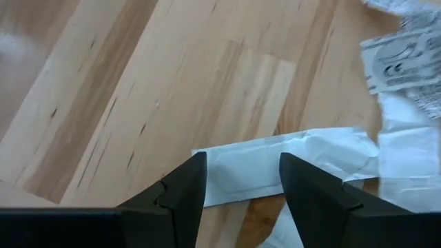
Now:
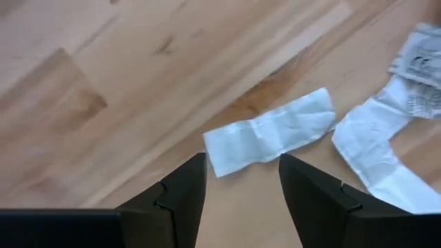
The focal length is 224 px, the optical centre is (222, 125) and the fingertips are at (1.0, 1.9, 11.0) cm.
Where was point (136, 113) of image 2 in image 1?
out of view
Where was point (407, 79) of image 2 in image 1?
[396, 91]
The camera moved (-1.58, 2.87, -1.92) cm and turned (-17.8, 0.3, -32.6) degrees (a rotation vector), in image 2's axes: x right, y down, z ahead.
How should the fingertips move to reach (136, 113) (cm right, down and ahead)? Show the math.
In image 1: out of view, so can't triangulate
Estimated depth ≈ 14.0 cm
Right of the camera = (x − centre x) × depth / focal length = (136 − 222) × 14.0 / 224 = -5.4 cm
Down from the camera = (y − centre y) × depth / focal length = (113 − 125) × 14.0 / 224 = -0.8 cm
From the fingertips = (right, down, depth) − fingertips = (-5.4, -0.8, 14.0) − (1.0, 1.9, 11.0) = (-6.4, -2.7, 3.0) cm
Between the fingers? no
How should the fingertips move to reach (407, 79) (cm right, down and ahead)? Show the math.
In image 1: (396, 91)
Lens distortion: small
Without the rotation = (396, 91) rotated by (17.8, -0.3, 32.6) degrees = (409, 125)
Parallax in y = 125 − 79 = 46 px
Pixels from centre = 125 − 125 = 0 px
Depth = (focal length × move down − pixels from centre × move ahead) / parallax = (224 × 2.87 − 0 × (-1.92)) / 46 = (642.88 − 0) / 46 = 642.88 / 46 = 14.0 cm
Right of the camera ≈ 11.8 cm
Down from the camera ≈ -2.9 cm
From the fingertips = (right, down, depth) − fingertips = (11.8, -2.9, 14.0) − (1.0, 1.9, 11.0) = (10.8, -4.8, 3.0) cm
Between the fingers? no
